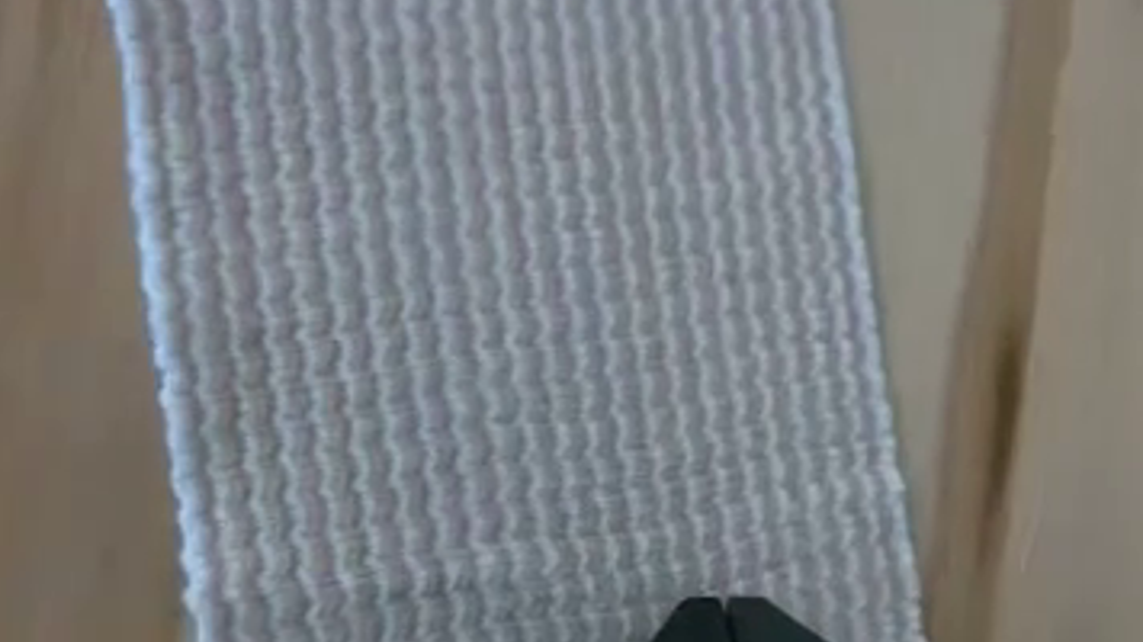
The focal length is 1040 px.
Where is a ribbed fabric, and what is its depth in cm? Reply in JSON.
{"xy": [499, 197], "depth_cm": 10.5}
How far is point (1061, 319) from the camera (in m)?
0.12
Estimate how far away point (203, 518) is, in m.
0.10
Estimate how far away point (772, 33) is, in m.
0.11
